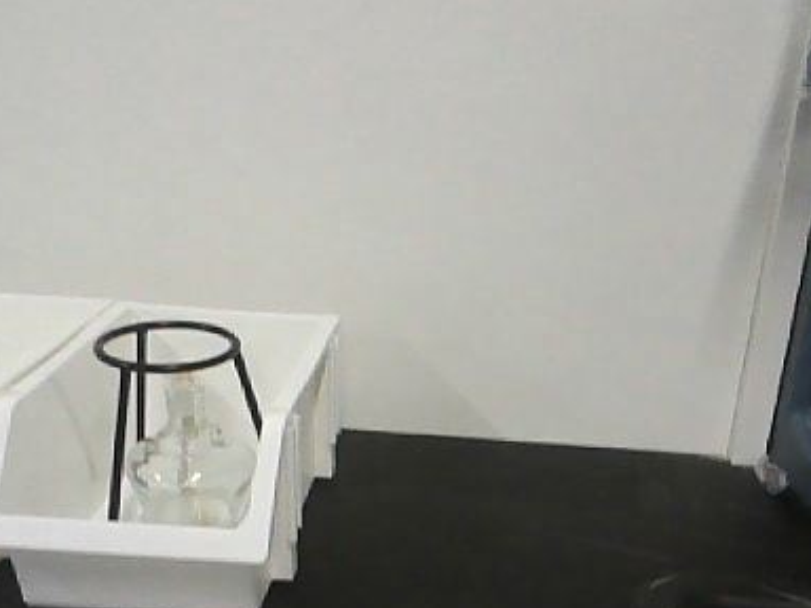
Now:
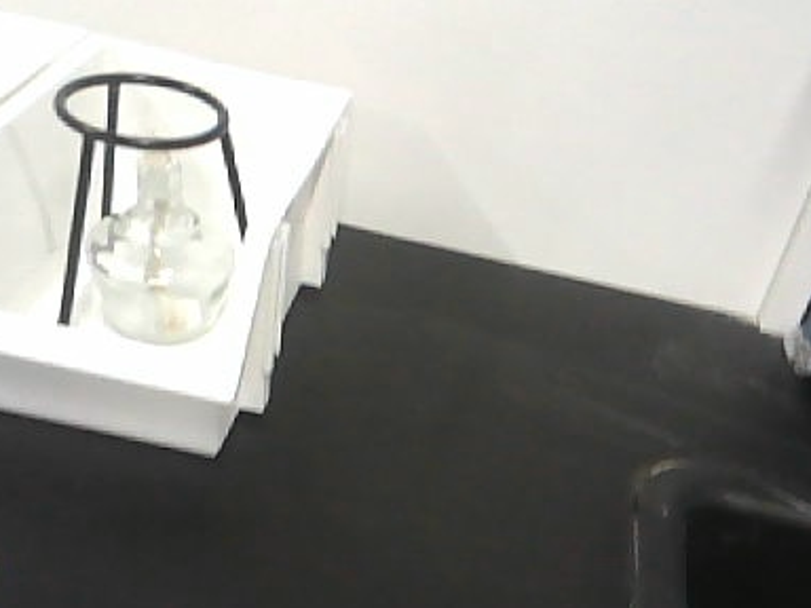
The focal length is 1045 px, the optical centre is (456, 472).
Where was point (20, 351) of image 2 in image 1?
[78, 546]
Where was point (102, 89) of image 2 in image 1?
[132, 336]
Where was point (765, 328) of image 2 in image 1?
[736, 462]
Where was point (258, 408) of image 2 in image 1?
[288, 577]
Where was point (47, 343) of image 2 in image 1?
[101, 539]
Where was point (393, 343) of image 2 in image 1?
[402, 516]
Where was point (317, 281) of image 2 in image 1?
[329, 473]
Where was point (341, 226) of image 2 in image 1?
[344, 430]
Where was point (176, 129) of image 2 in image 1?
[196, 355]
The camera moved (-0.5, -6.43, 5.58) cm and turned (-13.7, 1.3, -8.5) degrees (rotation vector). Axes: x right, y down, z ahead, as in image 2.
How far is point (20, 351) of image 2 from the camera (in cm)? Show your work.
In image 1: (78, 546)
Lens distortion: small
With the camera's turn undone = (78, 546) rotated by (13.7, -1.3, 8.5) degrees = (56, 234)
Shift in y = 234 - 351 = -117 px
Pixels from centre = 234 - 472 = -238 px
Depth = (focal length · move down - pixels from centre · move ahead) / shift = (1045 · (-6.43) - (-238) · 5.58) / (-117) = (-6719.35 - (-1328.04)) / (-117) = -5391.31 / (-117) = 46.1 cm
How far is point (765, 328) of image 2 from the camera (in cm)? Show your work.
In image 1: (736, 462)
Lens distortion: small
With the camera's turn undone = (736, 462) rotated by (13.7, -1.3, 8.5) degrees = (735, 250)
Shift in y = 250 - 328 = -78 px
Pixels from centre = 250 - 472 = -222 px
Depth = (focal length · move down - pixels from centre · move ahead) / shift = (1045 · (-6.43) - (-222) · 5.58) / (-78) = (-6719.35 - (-1238.76)) / (-78) = -5480.59 / (-78) = 70.3 cm
